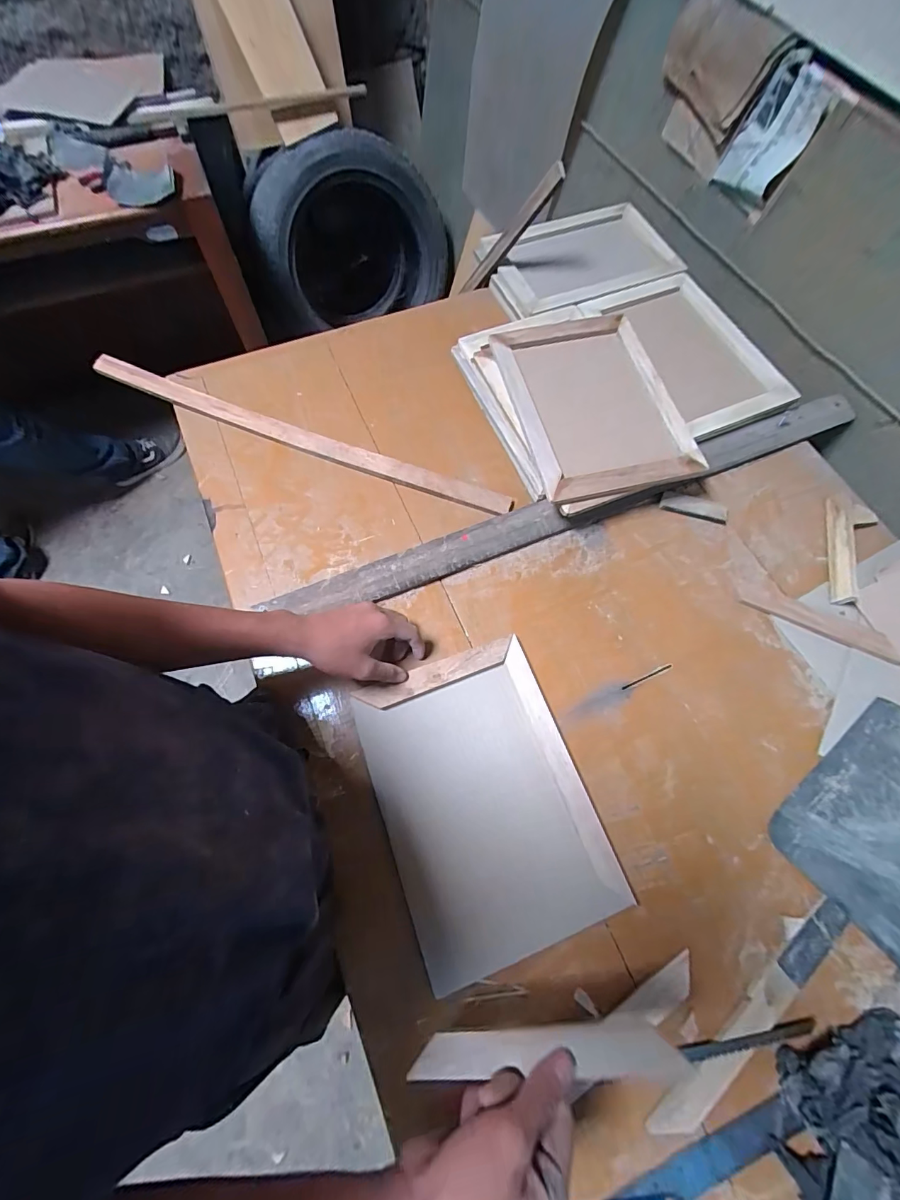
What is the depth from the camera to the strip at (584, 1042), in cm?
32.0
